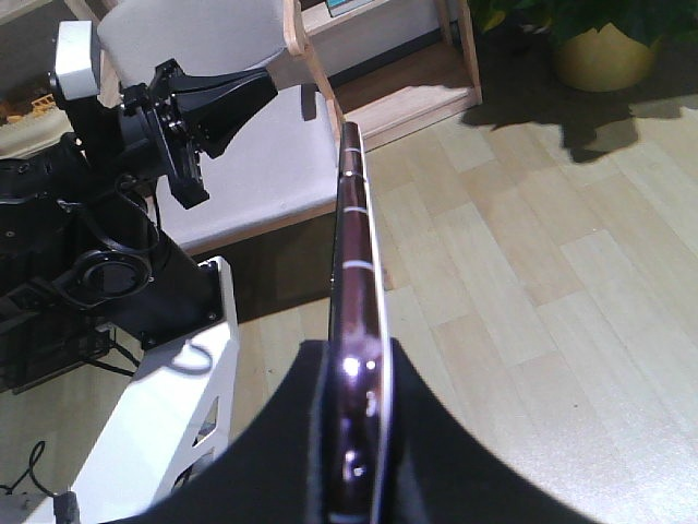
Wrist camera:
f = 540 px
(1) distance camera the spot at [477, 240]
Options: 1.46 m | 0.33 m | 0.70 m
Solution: 1.46 m
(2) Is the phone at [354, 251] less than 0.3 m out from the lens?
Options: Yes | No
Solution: Yes
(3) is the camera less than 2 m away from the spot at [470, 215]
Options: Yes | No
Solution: Yes
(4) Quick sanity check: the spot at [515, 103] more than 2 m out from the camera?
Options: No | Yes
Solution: No
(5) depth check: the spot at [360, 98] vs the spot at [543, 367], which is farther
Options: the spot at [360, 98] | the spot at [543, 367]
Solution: the spot at [360, 98]
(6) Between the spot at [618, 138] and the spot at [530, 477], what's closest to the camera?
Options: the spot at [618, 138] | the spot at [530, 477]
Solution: the spot at [530, 477]
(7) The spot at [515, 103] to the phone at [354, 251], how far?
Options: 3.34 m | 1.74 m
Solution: 1.74 m
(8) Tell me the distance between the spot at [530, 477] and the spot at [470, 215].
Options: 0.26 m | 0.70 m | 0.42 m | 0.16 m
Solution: 0.70 m
